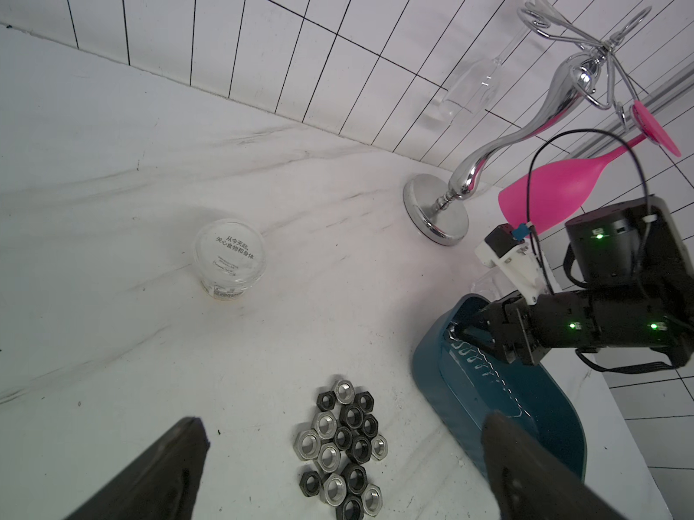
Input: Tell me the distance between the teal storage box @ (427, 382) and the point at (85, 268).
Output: Approx. 38 centimeters
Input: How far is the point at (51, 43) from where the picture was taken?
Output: Approx. 35 centimeters
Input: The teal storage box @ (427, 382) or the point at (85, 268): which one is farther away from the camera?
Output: The teal storage box @ (427, 382)
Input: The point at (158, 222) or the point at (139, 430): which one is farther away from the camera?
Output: The point at (158, 222)
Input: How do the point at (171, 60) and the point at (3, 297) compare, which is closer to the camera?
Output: The point at (3, 297)
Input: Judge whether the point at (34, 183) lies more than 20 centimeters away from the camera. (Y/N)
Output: Y
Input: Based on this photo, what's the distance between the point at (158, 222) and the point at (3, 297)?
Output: Approx. 13 centimeters
